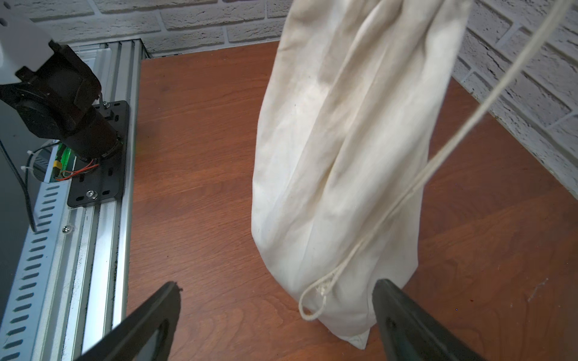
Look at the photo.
Q: how far forward along the gripper's pointing direction is the bag at pixel column 364, row 60 relative to the finger tips
A: about 4.3 centimetres
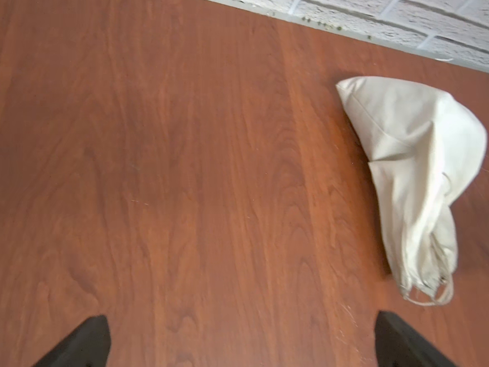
Q: how far forward along the gripper's pointing direction is the bag at pixel column 422, row 137 relative to the finger tips
A: about 23.9 centimetres
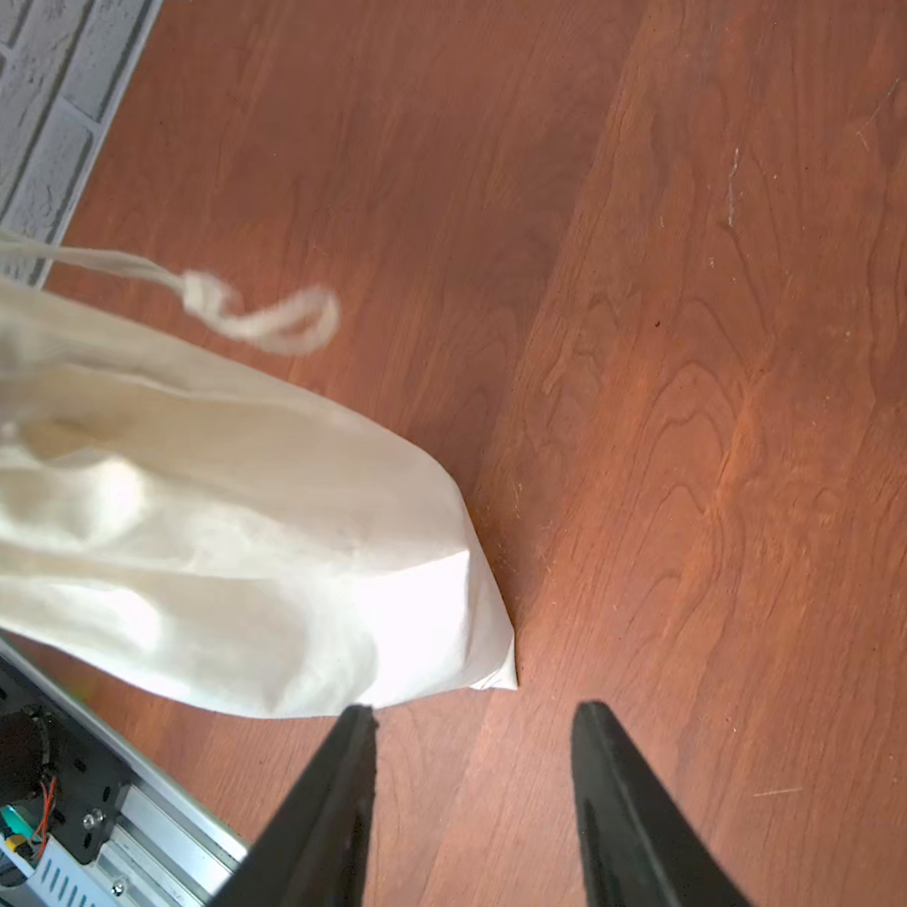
Q: how far forward along the gripper's pointing direction is the knot at pixel column 295, row 326 relative to the finger tips
A: about 36.2 centimetres
